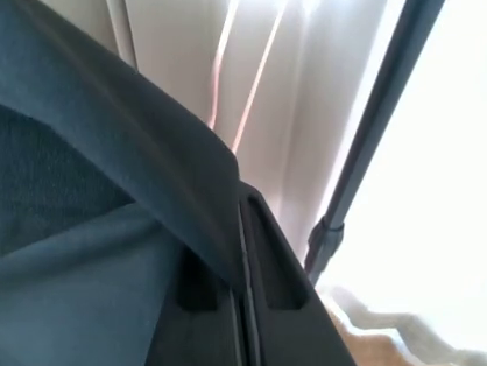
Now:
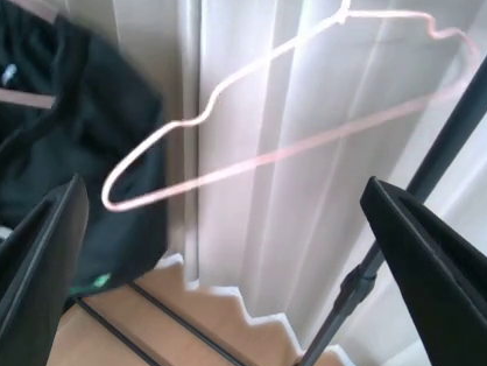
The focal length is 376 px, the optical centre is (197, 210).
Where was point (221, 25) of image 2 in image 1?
out of view
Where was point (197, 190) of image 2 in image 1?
hidden
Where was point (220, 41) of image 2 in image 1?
out of view
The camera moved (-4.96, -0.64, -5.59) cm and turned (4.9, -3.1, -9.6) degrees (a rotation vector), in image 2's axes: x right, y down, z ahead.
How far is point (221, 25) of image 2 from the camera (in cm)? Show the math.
In image 1: out of view, so can't triangulate
Depth by eye ≈ 65.9 cm
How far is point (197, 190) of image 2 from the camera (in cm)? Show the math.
In image 1: hidden, so can't triangulate
Depth by eye ≈ 100.9 cm
